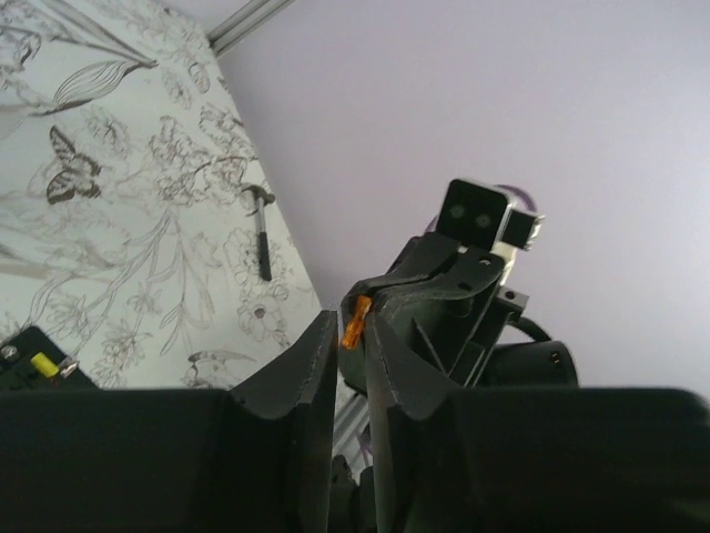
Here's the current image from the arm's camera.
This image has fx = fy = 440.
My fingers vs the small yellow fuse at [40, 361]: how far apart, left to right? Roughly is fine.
23 centimetres left
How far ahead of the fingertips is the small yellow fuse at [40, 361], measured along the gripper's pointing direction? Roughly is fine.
7 centimetres
